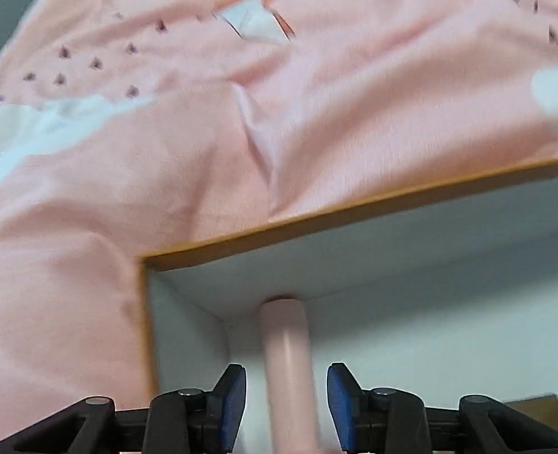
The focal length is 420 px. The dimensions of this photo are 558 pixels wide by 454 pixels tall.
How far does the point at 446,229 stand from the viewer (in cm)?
20.9

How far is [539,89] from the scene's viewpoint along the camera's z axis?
0.287 meters

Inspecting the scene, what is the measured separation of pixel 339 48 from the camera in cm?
35.1

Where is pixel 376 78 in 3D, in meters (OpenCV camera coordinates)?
(0.072, -0.112, 0.299)

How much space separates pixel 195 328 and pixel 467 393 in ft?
0.581

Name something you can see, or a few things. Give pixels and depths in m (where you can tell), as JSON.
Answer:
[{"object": "pink holder", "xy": [287, 349], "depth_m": 0.247}, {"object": "rumpled pink printed cloth", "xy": [287, 94], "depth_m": 0.327}, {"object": "orange-rimmed white box", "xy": [400, 195]}, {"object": "gold box", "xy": [536, 405]}]

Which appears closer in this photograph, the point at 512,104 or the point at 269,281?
the point at 269,281

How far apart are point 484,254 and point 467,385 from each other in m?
0.090

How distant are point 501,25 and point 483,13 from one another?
20 mm

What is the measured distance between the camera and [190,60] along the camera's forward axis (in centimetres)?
38.9

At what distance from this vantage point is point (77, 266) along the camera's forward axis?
22.9 centimetres

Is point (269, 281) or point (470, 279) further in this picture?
point (470, 279)

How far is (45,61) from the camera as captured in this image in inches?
17.14

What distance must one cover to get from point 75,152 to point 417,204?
0.239 meters

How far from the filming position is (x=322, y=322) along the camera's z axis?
274 millimetres

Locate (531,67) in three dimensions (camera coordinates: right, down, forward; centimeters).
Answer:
(21.5, -14.4, 30.0)

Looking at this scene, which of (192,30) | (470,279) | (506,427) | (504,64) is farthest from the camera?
(192,30)

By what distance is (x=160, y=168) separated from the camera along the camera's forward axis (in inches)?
11.12
